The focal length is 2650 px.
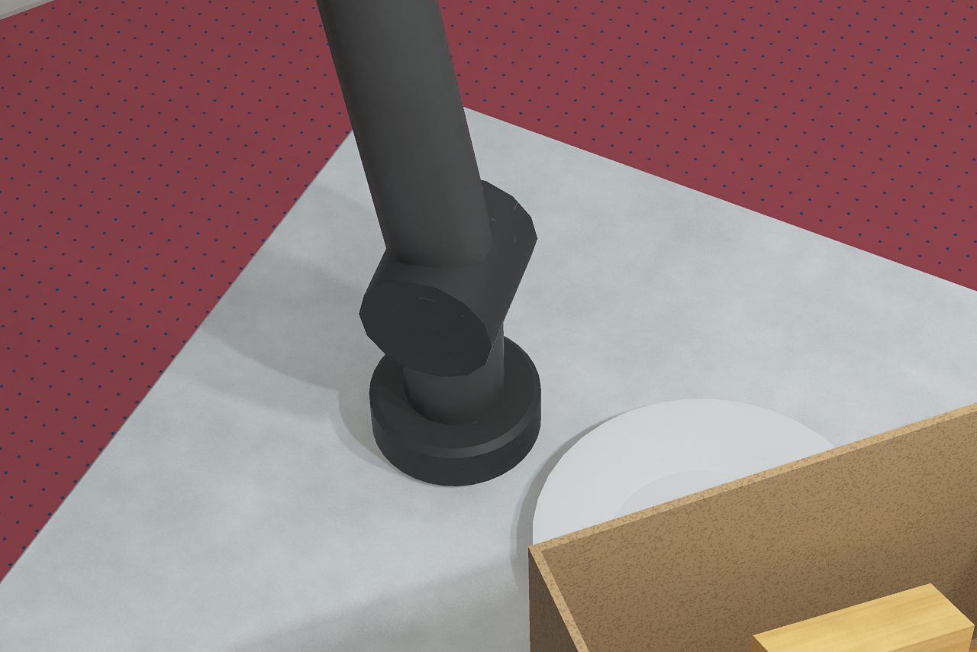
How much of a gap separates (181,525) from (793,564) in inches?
15.30

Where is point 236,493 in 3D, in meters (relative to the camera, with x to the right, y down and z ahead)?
(-0.149, 0.099, 1.567)

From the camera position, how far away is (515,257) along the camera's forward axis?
58.45 inches

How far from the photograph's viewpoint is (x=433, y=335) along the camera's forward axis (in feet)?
4.829

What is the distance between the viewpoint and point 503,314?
1.474 metres

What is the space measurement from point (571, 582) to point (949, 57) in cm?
189.8

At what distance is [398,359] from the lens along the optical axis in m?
1.499

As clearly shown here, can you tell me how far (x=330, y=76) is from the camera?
307.7 centimetres

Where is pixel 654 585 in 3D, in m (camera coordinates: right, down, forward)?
(0.083, 0.130, 1.324)

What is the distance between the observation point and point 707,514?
129.4 centimetres

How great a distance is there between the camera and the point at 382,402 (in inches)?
61.58

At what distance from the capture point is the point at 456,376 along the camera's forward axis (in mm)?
1493

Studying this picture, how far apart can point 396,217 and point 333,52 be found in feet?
0.362

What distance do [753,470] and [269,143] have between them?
5.026 feet

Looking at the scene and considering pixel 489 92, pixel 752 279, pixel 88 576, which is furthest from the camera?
pixel 489 92

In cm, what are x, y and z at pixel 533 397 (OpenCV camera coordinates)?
(2.7, 4.2, 156.5)

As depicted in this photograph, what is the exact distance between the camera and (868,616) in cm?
134.3

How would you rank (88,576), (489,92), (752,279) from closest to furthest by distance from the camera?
(88,576) < (752,279) < (489,92)

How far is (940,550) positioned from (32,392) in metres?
1.554

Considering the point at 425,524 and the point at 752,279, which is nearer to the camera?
the point at 425,524

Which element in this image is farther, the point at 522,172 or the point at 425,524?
the point at 522,172

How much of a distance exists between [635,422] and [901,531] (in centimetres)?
24.3

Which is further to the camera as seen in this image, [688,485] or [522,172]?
[522,172]
